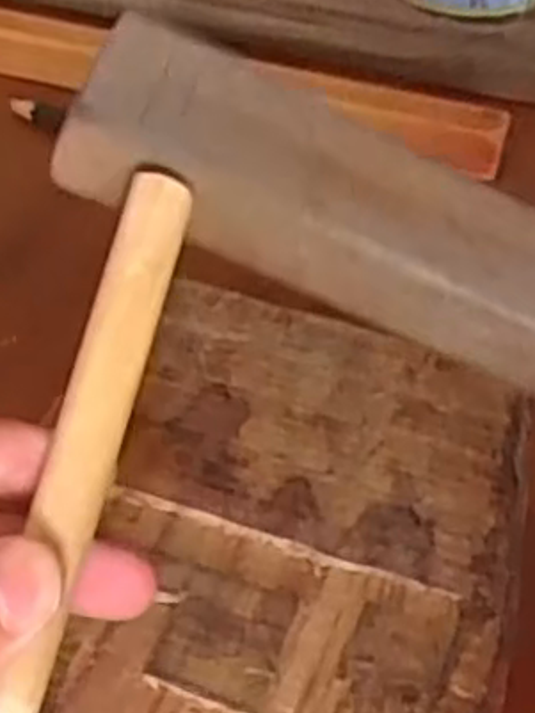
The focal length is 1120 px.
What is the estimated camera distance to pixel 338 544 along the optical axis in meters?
0.233

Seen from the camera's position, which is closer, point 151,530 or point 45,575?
point 45,575

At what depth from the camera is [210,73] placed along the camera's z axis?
21.5 cm

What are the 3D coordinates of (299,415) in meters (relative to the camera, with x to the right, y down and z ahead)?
(0.007, 0.014, 0.260)

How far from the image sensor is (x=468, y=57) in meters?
0.437

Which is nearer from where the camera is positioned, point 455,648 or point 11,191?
point 455,648

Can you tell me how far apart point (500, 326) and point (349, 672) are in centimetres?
7.1

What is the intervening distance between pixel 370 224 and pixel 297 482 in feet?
0.200

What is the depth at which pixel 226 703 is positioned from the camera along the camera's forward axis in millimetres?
203

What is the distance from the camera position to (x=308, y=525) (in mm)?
237

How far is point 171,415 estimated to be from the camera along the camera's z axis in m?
0.257

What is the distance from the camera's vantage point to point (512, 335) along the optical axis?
0.717 ft

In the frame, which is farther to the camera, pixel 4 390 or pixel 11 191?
pixel 11 191

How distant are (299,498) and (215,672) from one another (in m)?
0.048

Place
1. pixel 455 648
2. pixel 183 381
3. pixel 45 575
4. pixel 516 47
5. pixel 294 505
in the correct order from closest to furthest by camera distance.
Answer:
pixel 45 575, pixel 455 648, pixel 294 505, pixel 183 381, pixel 516 47

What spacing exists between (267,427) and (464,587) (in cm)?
5.8

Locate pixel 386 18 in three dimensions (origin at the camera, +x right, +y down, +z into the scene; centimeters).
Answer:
(4.3, -12.3, 44.4)

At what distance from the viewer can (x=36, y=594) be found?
17.7cm

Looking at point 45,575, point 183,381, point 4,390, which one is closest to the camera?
point 45,575

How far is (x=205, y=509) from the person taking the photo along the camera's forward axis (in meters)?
0.238

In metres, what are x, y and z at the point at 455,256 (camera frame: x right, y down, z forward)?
(0.034, -0.018, 0.216)

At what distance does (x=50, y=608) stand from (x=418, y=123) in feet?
0.865
